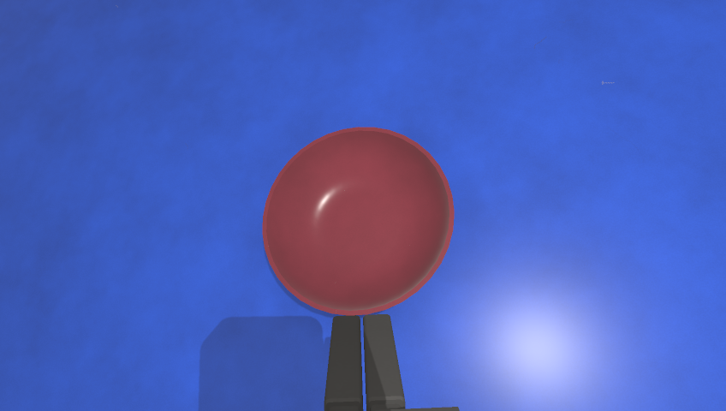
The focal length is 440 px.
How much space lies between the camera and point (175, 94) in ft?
1.34

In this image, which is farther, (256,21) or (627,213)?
(256,21)

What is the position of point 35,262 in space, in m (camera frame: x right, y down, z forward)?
(-0.282, 0.049, 0.381)

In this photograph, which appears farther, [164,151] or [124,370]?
[164,151]

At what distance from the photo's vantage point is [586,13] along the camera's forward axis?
346mm

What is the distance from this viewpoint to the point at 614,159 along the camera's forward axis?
30.6cm

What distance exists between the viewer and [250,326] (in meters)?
0.32

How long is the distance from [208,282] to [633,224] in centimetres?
30.4

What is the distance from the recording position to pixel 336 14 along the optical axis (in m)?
0.40

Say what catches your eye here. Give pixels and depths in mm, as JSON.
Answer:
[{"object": "bowl", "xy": [358, 221], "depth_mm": 327}]

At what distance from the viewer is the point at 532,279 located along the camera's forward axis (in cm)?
29.2

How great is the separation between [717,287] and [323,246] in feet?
0.83

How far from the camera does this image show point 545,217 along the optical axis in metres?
0.30

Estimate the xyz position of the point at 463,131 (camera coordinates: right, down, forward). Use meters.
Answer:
(0.076, -0.056, 0.336)

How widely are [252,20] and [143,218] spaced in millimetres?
206

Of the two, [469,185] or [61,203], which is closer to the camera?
[469,185]

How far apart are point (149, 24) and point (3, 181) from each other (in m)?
0.20

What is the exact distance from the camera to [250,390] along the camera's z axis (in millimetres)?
308
